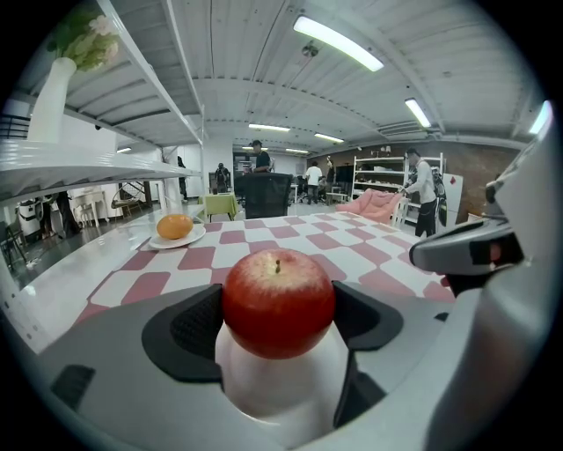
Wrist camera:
- In this picture, how far from the camera is the red apple at (278,303), in cm? No need to be exact.
- Close to 7cm.
- What's the distance from my viewpoint to point (341,205), in cm? No need to be exact.
- That's 186cm.
- Give me the range from the camera to point (195,236). I need it in cm. No need to be exact.
- That's 31cm.
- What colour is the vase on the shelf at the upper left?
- The vase is white.
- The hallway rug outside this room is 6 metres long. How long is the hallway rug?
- 6 metres
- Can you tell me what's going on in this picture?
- A gripper is around a red apple above a checkered tabletop, with shelves, furniture and a few people in the large room behind it.
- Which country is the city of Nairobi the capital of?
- Nairobi is the capital of Kenya.
- Which lies at the greater depth: point (240,137) or the orange at (175,226)?
- The more distant is point (240,137).
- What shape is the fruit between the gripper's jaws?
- It is round.
